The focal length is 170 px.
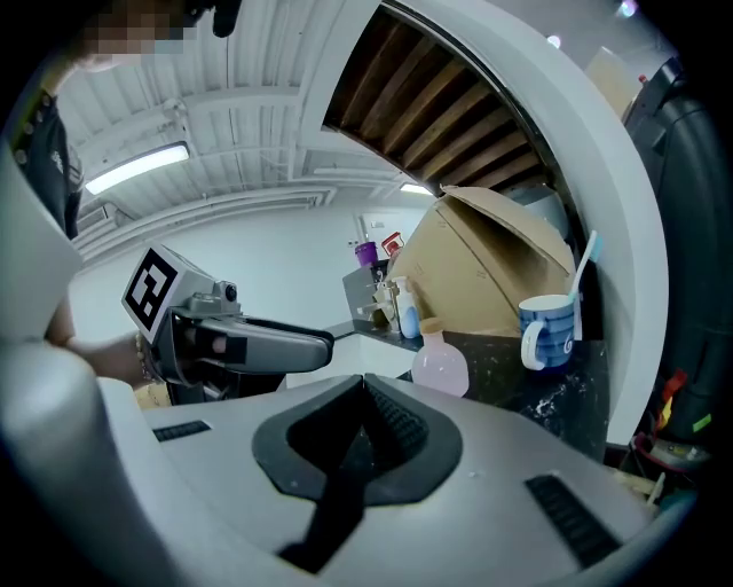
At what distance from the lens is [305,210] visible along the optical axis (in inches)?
100.80

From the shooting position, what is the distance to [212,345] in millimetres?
93

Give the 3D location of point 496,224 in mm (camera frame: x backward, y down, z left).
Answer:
(-310, -143, -282)

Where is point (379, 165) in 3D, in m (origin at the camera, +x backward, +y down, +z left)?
(-2.401, -1.977, -0.217)

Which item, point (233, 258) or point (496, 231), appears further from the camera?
point (233, 258)

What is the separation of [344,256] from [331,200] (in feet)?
3.15

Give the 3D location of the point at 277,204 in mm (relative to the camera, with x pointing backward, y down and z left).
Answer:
(-2235, -1257, 1296)

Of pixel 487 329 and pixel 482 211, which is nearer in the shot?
pixel 482 211

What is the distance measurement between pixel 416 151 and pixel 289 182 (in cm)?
180.6

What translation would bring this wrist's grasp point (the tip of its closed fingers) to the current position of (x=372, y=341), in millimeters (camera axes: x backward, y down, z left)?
(-496, 129, -31)

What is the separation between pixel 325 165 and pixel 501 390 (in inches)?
110.44

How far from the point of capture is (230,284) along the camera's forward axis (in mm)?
158

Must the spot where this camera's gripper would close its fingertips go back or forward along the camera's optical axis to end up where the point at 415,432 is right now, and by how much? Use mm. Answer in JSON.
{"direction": "back", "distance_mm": 48}

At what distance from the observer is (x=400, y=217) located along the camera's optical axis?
11.076ft

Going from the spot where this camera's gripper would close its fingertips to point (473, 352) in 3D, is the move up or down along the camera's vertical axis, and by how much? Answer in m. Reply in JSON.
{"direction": "down", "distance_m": 0.065}

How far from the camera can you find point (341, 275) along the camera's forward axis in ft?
8.92

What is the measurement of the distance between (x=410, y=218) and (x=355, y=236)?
4.670 feet

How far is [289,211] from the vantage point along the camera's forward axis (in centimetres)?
244.5

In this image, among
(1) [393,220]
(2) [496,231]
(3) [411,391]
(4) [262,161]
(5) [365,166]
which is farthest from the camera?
(1) [393,220]

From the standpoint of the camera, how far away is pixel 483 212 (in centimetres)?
23.6

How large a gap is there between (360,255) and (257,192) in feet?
5.92

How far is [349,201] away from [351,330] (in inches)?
110.99

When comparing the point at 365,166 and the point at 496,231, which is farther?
the point at 365,166

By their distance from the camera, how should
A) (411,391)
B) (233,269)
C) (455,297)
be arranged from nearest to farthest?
(411,391), (455,297), (233,269)

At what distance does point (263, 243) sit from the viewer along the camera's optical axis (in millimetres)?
2251

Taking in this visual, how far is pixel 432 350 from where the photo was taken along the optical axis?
209 millimetres

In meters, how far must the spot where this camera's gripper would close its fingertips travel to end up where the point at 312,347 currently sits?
0.03
